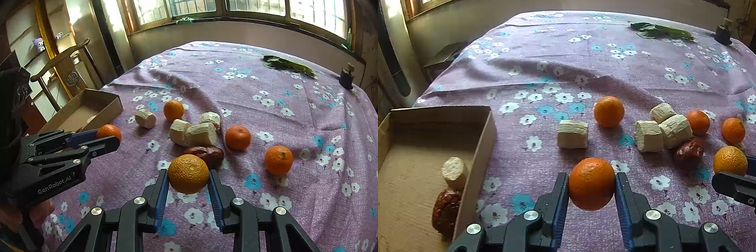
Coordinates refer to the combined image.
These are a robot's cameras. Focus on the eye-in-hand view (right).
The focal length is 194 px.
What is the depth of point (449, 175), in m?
0.150
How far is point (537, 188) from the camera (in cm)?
17.4
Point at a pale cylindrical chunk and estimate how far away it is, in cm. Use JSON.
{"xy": [453, 172], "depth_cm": 15.4}
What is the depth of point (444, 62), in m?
1.011
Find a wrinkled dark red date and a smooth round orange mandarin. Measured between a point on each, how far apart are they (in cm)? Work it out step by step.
Wrinkled dark red date: at (446, 210), depth ≈ 12.1 cm
Smooth round orange mandarin: at (591, 183), depth ≈ 10.7 cm
Offset across the image ≈ 13.3 cm
Depth offset = 12.1 - 10.7 = 1.4 cm
Distance = sqrt(offset across the image^2 + depth offset^2) = sqrt(13.3^2 + 1.4^2) = 13.4 cm
